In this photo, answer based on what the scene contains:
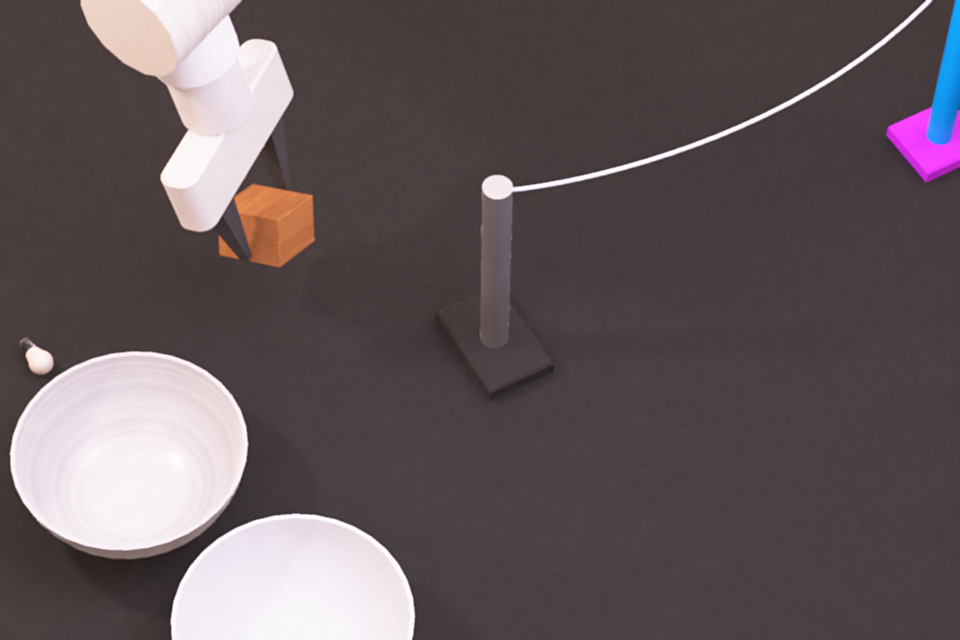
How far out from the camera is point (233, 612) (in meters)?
2.08

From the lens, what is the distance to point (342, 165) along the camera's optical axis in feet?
7.71

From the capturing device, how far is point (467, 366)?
2222 millimetres

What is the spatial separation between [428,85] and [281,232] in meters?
0.30

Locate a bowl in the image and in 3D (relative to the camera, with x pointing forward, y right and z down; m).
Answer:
(129,454), at (2.169, -0.279, 0.107)

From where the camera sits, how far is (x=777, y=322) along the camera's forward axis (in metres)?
2.26

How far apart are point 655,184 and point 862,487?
34.3cm

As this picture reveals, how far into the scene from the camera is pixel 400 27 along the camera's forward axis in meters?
2.44

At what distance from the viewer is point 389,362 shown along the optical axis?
2.23 m

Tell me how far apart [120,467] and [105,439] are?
2.6cm

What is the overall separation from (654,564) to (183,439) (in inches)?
15.24

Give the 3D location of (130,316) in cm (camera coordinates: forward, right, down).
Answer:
(225.4, -28.9, -0.3)

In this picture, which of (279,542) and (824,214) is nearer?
(279,542)

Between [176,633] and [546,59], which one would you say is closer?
[176,633]

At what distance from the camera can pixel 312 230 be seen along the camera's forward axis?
7.228 ft

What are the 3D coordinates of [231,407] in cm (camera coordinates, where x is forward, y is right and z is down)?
(212.4, -19.4, 6.8)

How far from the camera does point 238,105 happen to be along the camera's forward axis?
206.0 centimetres
